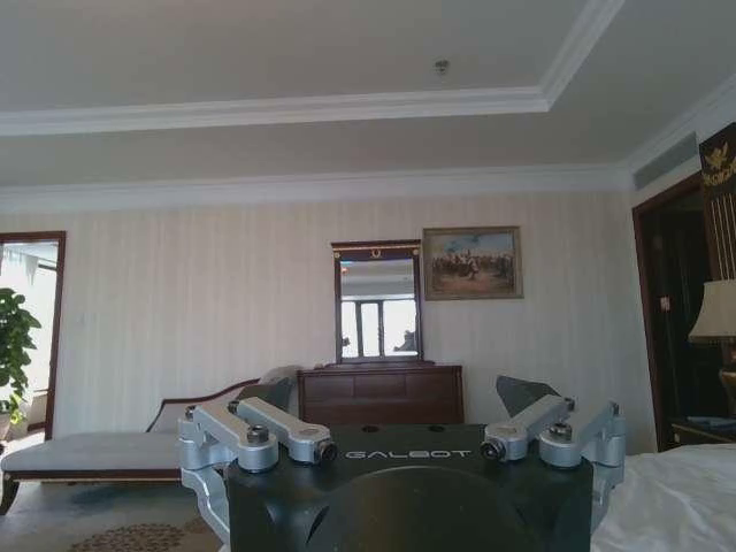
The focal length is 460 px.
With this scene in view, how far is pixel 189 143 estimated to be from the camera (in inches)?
125.45

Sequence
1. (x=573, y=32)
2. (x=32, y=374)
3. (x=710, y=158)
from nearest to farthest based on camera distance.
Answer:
1. (x=573, y=32)
2. (x=710, y=158)
3. (x=32, y=374)

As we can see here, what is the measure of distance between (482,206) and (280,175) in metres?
1.750

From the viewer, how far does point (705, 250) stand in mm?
3473

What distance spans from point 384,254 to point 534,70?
1.757 meters

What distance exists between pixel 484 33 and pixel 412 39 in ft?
1.251

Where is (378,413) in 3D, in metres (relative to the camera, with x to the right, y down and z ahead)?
(0.069, 0.934, 3.223)

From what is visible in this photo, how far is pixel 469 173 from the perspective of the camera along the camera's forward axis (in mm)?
3901

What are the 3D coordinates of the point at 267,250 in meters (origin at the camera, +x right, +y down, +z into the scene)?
(-0.873, -0.274, 3.893)

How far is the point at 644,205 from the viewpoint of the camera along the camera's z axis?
362.7 centimetres

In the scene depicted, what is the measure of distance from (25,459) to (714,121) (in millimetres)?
4959

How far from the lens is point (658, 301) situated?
366.9 cm

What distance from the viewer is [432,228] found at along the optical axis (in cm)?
389.1

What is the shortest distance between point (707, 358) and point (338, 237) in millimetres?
3070

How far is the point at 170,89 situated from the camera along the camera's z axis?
8.964 ft

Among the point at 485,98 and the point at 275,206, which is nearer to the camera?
the point at 485,98

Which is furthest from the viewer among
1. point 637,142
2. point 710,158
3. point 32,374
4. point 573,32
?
point 32,374

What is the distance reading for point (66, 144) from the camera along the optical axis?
3.115m

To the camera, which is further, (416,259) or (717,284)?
(416,259)

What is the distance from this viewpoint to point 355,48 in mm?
2433

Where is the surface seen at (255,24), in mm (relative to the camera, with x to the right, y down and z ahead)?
(-558, -1269, 2219)

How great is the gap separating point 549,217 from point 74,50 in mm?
3510
